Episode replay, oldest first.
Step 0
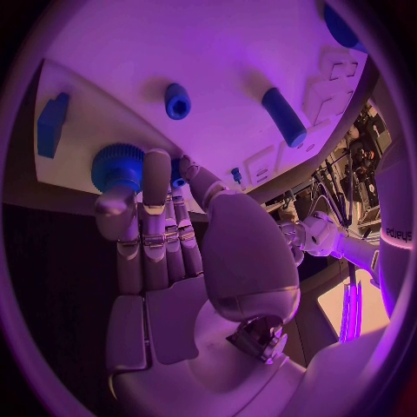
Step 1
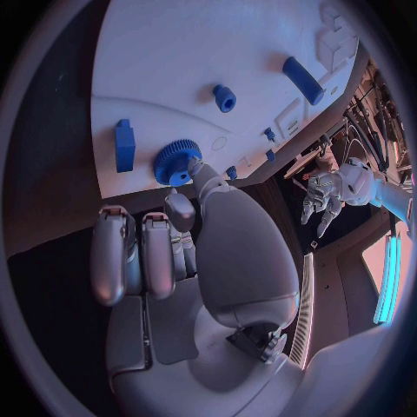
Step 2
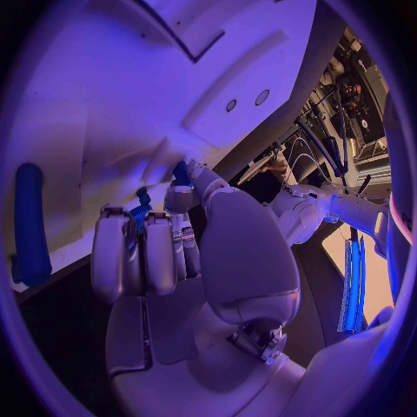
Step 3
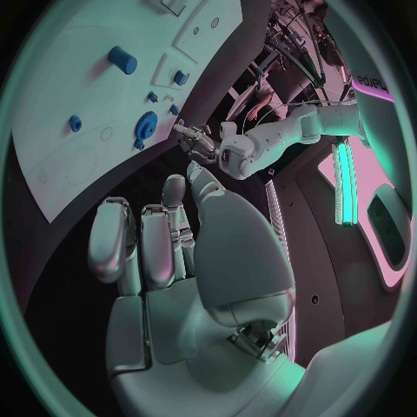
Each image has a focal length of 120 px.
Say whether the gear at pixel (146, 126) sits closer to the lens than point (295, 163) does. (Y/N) Y
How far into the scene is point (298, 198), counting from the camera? 68.4 inches
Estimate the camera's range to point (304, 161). 78.5 inches
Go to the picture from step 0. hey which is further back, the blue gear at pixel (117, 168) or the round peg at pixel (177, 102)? the blue gear
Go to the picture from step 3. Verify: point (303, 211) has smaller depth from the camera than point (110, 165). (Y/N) N
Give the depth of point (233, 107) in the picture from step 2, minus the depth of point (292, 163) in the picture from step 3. -87.4 inches
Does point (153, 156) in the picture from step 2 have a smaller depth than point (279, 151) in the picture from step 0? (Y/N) Y
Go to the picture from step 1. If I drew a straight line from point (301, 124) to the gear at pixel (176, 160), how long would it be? 11.4 inches
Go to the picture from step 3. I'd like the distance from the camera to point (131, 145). 9.4 inches
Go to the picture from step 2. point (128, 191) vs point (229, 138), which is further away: point (229, 138)
